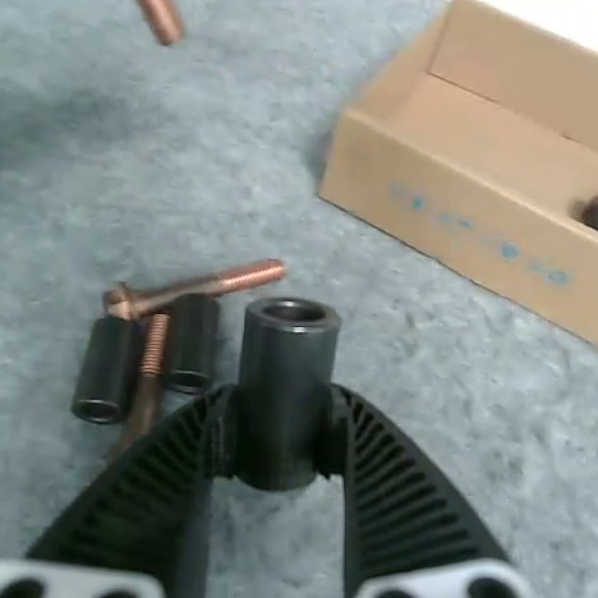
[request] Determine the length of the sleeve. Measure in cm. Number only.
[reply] 4.0
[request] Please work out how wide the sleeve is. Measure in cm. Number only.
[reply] 1.7
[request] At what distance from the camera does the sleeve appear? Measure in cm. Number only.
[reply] 11.0
